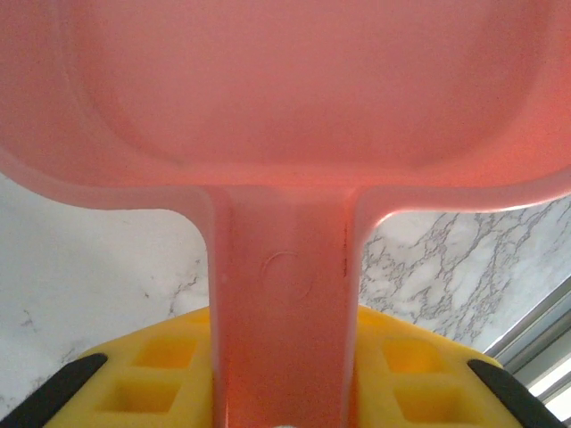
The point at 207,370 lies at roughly 64 millimeters from the camera.
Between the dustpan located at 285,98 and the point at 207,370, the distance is 77 millimeters.
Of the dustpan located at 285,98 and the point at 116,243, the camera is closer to the dustpan located at 285,98.
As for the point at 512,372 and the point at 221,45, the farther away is the point at 512,372.
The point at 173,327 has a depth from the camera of 75 millimeters.
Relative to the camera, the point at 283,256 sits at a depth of 64 millimeters.
